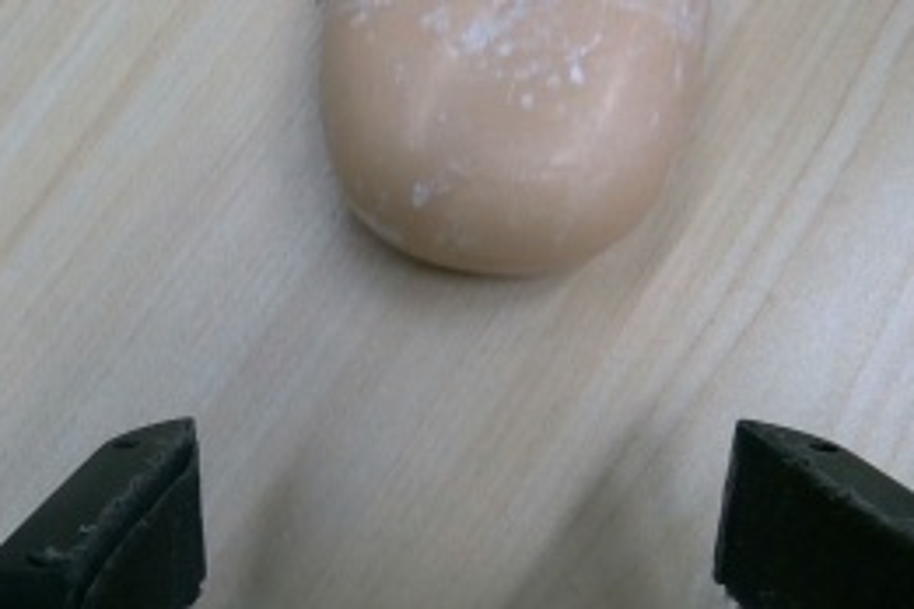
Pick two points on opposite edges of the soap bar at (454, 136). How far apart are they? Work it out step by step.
True span ≈ 5.1 cm
Edges: (327, 136), (681, 136)
Span in the image = 681 - 327 = 354 px
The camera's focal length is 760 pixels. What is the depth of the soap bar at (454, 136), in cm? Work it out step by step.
Depth = focal length * true span / span in the image = 760 * 5.1 / 354 = 10.9 cm
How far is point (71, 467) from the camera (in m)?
0.124
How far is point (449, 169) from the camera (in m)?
0.104
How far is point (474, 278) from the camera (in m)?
0.126
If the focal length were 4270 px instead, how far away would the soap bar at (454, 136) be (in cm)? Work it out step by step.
Depth = focal length * true span / span in the image = 4270 * 5.1 / 354 = 61.5 cm
